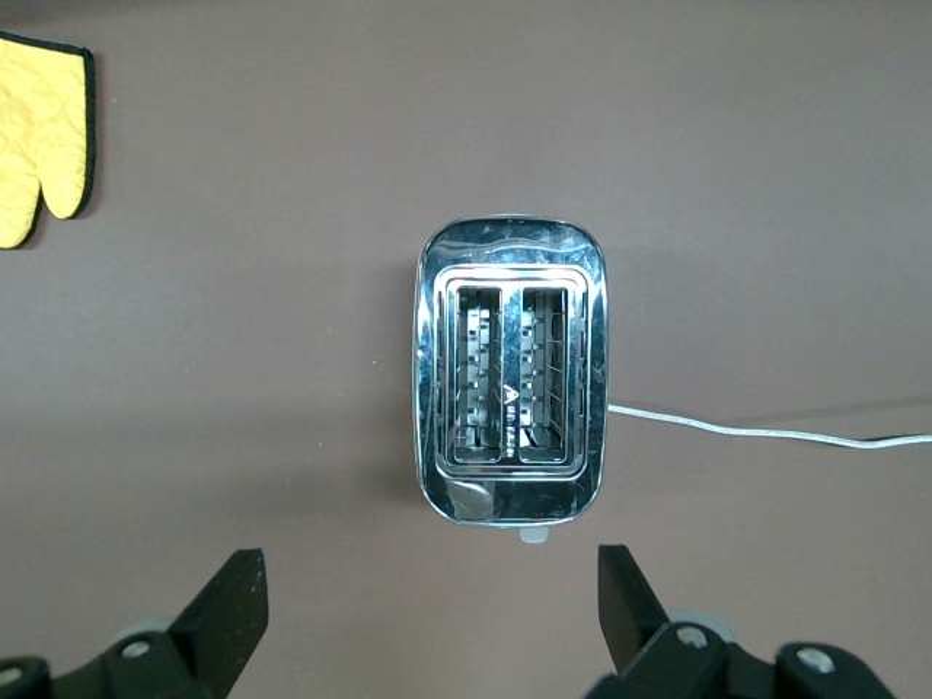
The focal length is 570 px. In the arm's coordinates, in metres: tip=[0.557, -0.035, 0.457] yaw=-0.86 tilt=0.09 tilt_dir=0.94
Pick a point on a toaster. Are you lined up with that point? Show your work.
Toaster: pixel (510, 386)
Where the gripper would land: (460, 416)
Error right in the picture ≈ 0.039 m
Error up in the picture ≈ 0.023 m
Picture right, in the arm's axes = (cos(yaw), sin(yaw)) = (cos(-0.86), sin(-0.86)) = (0.652, -0.758)
Picture up, in the arm's axes = (-sin(yaw), cos(yaw)) = (0.758, 0.652)
Move = error right × picture right + error up × picture up = 0.039 × (0.652, -0.758) + 0.023 × (0.758, 0.652) = (0.043, -0.015) m
Target = tip + move = (0.557, -0.035) + (0.043, -0.015) = (0.600, -0.050) m
Distance to move = √(0.043² + (-0.015)²) = 0.046 m
Lined up (within 0.02 m)? 0.046 ≥ 0.02, so no
